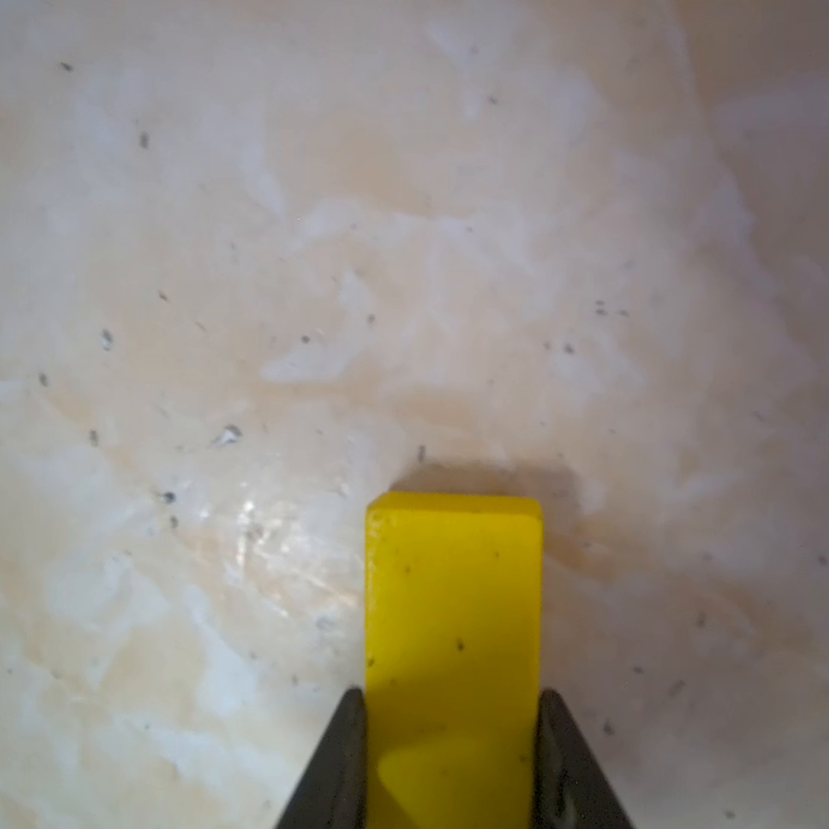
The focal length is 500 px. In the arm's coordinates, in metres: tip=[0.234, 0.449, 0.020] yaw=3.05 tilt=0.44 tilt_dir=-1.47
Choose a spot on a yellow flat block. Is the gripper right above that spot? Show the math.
Yellow flat block: at (453, 665)
Where the gripper would land: (428, 729)
Gap right in the picture ≈ 0.006 m
Gap up in the picture ≈ 0.015 m
Picture right, in the arm's axes = (cos(yaw), sin(yaw)) = (cos(3.05), sin(3.05)) = (-0.996, 0.091)
Picture up, in the arm's axes = (-sin(yaw), cos(yaw)) = (-0.091, -0.996)
Move = gap right × picture right + gap up × picture up = 0.006 × (-0.996, 0.091) + 0.015 × (-0.091, -0.996) = (-0.007, -0.014) m
Target = tip + move = (0.234, 0.449) + (-0.007, -0.014) = (0.227, 0.435) m
Distance to move = √((-0.007)² + (-0.014)²) = 0.016 m
Lined up (within 0.02 m)? 0.016 < 0.02, so yes
